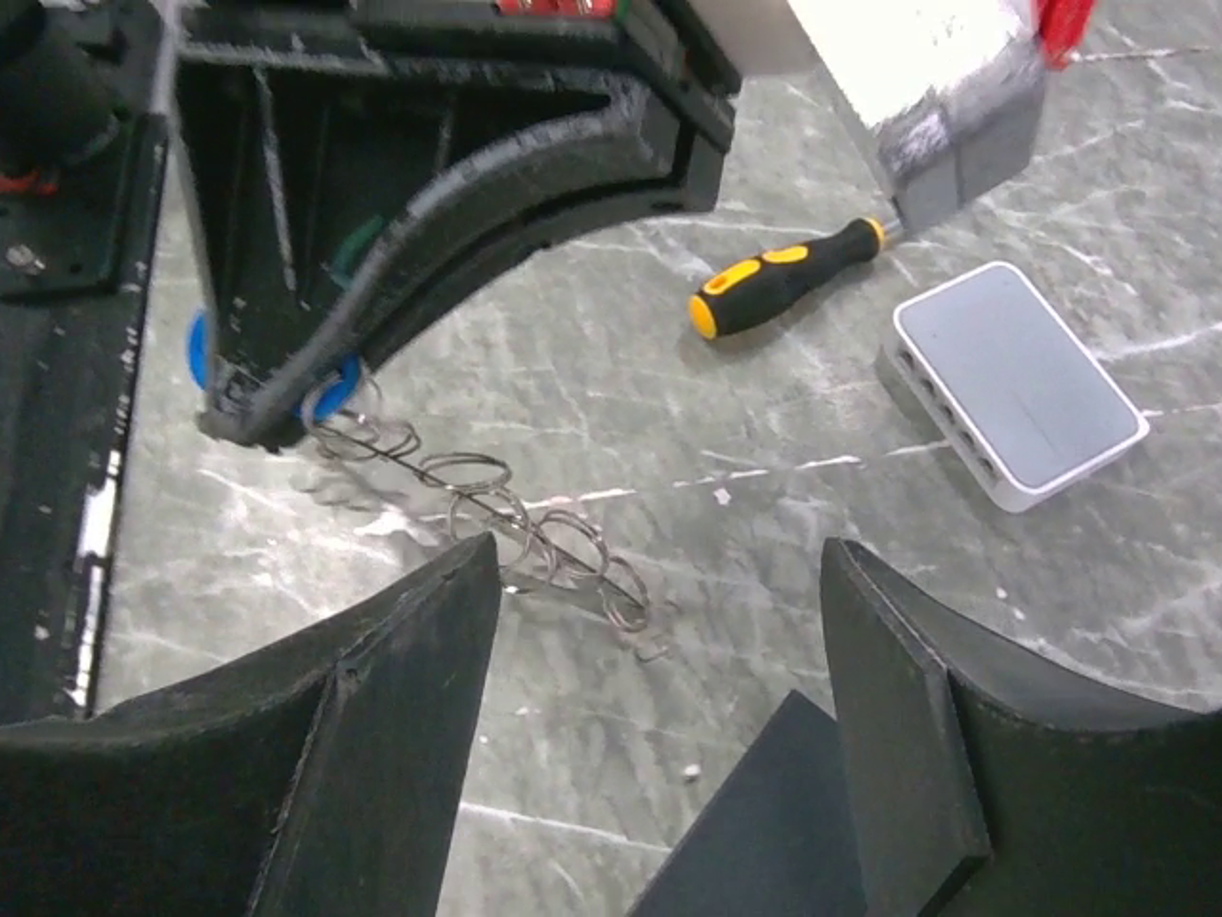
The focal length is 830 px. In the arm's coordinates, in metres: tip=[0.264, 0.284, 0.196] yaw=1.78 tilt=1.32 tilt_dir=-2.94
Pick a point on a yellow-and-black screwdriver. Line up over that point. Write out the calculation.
Yellow-and-black screwdriver: at (764, 285)
Going straight down, the gripper lands at: (665, 715)
Error right in the image ~ 0.041 m
Error up in the image ~ 0.182 m
Image right, in the arm's axes = (cos(yaw), sin(yaw)) = (cos(1.78), sin(1.78)) = (-0.208, 0.978)
Image up, in the arm's axes = (-sin(yaw), cos(yaw)) = (-0.978, -0.208)
Move = error right * image right + error up * image up = 0.041 * (-0.208, 0.978) + 0.182 * (-0.978, -0.208) = (-0.187, 0.002) m
New position = tip + move = (0.264, 0.284) + (-0.187, 0.002) = (0.077, 0.286) m
Distance to move = sqrt((-0.187)**2 + 0.002**2) = 0.187 m
Lined up to begin with (within 0.02 m)? 0.187 >= 0.02, so no
